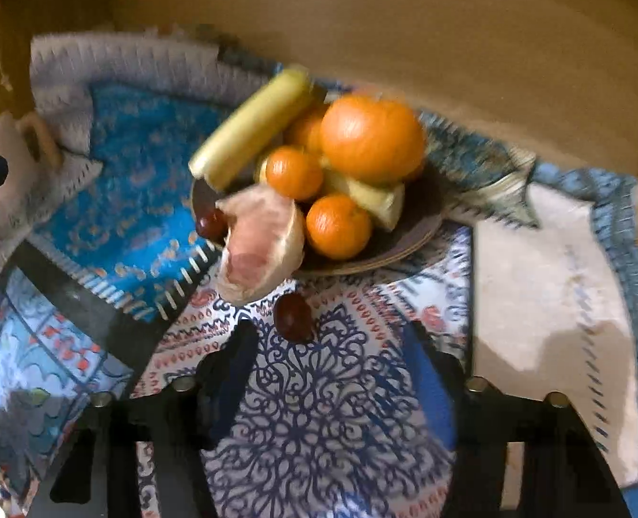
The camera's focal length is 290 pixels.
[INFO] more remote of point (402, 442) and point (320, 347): point (320, 347)
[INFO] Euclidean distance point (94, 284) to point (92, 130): 22 cm
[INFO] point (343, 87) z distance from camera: 28 cm
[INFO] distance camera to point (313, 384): 13 cm
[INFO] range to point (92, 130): 25 cm
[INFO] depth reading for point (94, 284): 17 cm
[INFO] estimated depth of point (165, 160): 26 cm
